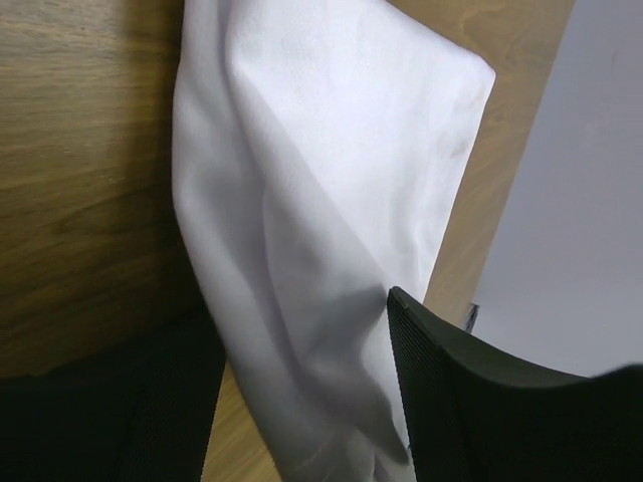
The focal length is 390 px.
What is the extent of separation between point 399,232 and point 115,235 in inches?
5.73

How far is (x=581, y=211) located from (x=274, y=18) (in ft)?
2.238

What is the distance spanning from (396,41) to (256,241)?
105mm

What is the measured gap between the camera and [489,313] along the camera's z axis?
79.0cm

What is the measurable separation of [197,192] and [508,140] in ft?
1.645

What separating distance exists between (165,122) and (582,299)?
0.772 meters

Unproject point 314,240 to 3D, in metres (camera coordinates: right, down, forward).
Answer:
(-0.003, -0.002, 0.117)

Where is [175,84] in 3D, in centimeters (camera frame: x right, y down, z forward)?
(-4.0, -4.3, 10.4)

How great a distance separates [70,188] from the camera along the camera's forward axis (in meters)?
0.091

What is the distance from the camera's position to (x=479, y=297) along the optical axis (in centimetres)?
78.8

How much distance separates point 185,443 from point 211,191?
0.066m

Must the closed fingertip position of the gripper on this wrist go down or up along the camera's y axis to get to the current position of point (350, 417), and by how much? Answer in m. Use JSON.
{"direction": "down", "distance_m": 0.043}

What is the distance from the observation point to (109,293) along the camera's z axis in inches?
4.33

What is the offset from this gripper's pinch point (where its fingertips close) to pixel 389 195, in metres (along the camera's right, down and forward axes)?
(0.038, -0.042, 0.046)

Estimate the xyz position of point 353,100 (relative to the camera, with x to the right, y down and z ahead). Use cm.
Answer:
(1.1, -5.5, 14.7)

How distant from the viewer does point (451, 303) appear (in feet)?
1.936

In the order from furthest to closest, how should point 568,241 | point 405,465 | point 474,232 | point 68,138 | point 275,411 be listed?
1. point 568,241
2. point 474,232
3. point 405,465
4. point 275,411
5. point 68,138

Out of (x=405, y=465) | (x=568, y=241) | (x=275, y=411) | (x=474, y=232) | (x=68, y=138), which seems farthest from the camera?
(x=568, y=241)

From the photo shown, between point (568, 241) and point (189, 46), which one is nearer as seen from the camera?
point (189, 46)

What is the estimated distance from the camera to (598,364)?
0.711m

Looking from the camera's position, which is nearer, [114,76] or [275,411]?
[114,76]

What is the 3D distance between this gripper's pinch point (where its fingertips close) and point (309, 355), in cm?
3.1

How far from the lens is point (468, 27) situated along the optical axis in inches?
10.12

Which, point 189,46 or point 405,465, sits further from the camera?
point 405,465

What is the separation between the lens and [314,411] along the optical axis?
0.130 metres

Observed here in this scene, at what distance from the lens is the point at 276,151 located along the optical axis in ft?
0.355

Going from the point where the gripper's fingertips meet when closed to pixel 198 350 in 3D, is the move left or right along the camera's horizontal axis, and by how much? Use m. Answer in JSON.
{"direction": "left", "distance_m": 0.029}
